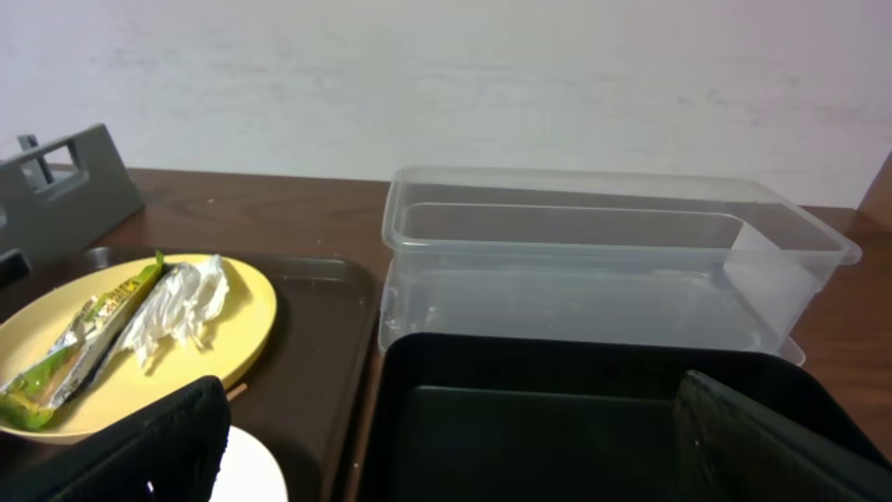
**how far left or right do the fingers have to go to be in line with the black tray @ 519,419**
49 mm to the right

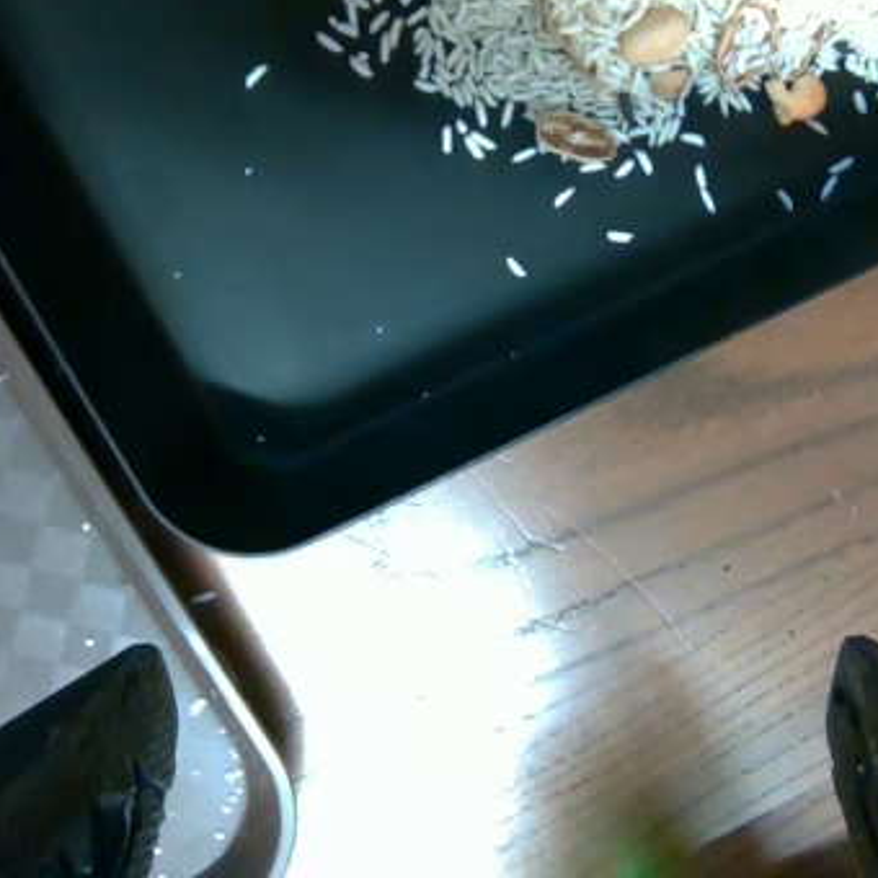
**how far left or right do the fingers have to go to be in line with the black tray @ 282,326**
52 mm to the left

